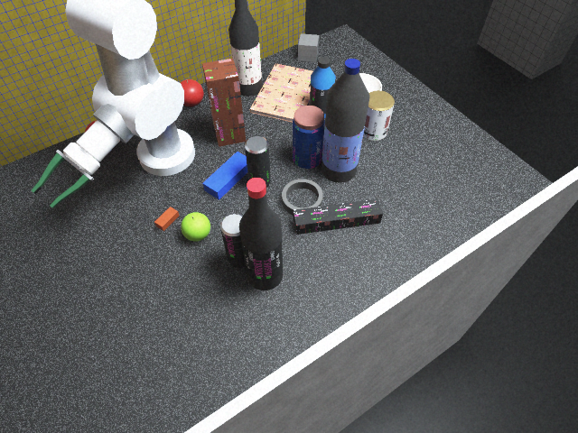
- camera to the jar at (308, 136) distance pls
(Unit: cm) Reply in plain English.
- Close to 104.5 centimeters.
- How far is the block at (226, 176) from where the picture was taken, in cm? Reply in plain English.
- Roughly 109.2 centimeters from the viewpoint.
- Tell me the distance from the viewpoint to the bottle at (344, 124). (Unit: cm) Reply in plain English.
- I'd say 95.9 centimeters.
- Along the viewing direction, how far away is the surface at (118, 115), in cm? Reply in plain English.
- I'd estimate 88.8 centimeters.
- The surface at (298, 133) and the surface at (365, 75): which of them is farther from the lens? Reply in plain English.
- My answer is the surface at (365, 75).
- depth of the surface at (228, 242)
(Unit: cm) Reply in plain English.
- Roughly 89.5 centimeters from the viewpoint.
